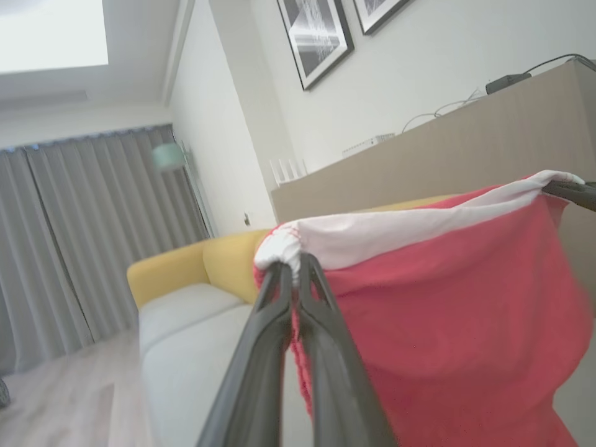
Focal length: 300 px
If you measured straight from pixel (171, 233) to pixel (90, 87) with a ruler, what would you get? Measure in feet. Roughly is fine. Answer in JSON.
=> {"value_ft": 6}
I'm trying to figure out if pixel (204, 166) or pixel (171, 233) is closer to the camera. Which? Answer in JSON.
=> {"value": "pixel (204, 166)"}
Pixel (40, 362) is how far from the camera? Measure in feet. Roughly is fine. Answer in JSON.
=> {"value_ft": 9}
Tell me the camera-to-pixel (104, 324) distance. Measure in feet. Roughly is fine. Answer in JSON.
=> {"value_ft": 10}
